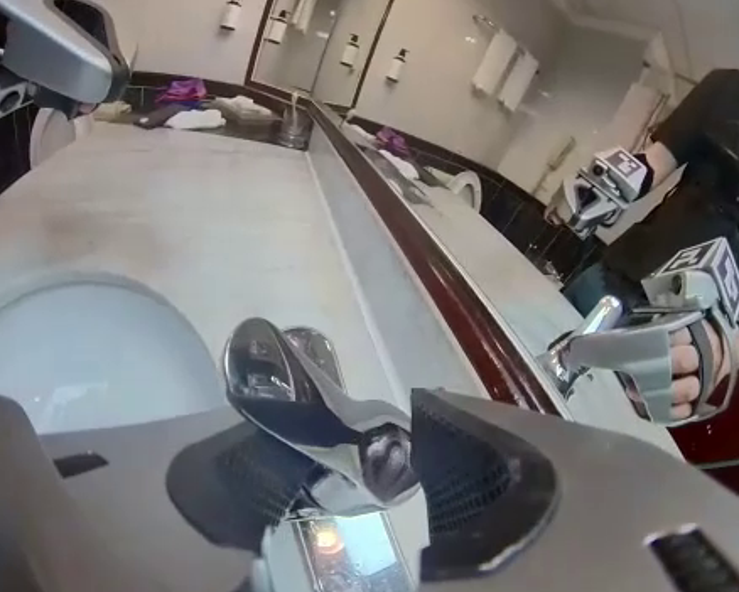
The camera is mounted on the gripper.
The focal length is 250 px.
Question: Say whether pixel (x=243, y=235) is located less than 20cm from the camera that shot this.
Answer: nope

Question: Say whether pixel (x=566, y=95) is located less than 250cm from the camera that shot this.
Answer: yep

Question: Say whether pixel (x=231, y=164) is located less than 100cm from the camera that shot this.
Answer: yep

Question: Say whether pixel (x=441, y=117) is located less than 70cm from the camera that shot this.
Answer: nope

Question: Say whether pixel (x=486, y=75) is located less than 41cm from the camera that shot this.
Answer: nope

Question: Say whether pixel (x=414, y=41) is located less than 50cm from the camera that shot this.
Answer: nope

